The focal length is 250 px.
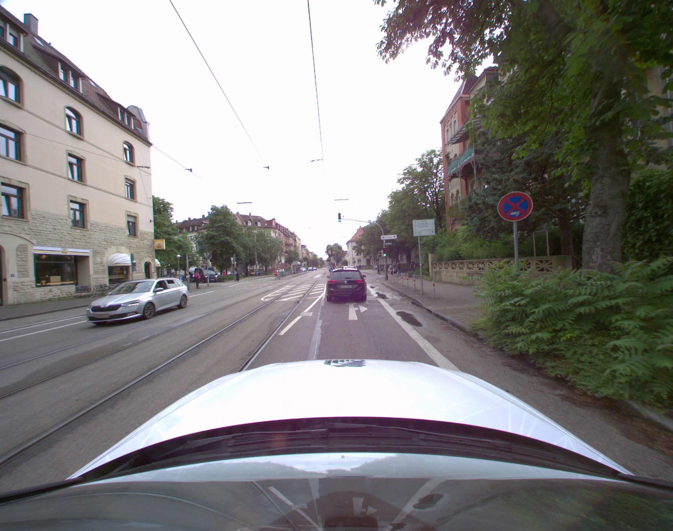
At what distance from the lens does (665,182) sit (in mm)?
5184

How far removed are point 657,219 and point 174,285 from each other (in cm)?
1519

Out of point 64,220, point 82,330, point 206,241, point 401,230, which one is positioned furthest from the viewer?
point 206,241

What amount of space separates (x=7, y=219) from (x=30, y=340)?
13854mm

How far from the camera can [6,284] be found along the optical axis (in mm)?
14432

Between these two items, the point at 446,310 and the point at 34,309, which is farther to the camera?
the point at 34,309

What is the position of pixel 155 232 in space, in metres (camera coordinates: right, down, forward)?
(-23.35, -3.91, 31.58)

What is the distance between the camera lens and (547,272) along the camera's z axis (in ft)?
13.6

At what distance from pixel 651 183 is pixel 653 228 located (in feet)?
3.11

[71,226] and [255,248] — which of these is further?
[255,248]

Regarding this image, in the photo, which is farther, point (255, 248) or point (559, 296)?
point (255, 248)

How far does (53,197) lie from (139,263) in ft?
28.2

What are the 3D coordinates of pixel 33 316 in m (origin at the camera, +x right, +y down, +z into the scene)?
(-14.48, 2.44, 11.86)

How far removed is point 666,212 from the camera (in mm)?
5142

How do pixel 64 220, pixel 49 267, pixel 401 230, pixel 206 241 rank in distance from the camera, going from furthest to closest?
pixel 206 241
pixel 401 230
pixel 49 267
pixel 64 220

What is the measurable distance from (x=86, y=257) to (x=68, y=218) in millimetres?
3039

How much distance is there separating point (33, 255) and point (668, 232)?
91.6 feet

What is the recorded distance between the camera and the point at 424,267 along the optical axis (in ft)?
65.1

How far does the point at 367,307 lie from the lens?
962cm

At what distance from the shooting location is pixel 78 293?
60.4 feet

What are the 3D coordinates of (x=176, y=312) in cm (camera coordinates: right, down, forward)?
(-666, 193, 1020)

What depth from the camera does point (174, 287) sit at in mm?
10990

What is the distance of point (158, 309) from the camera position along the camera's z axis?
31.4 feet
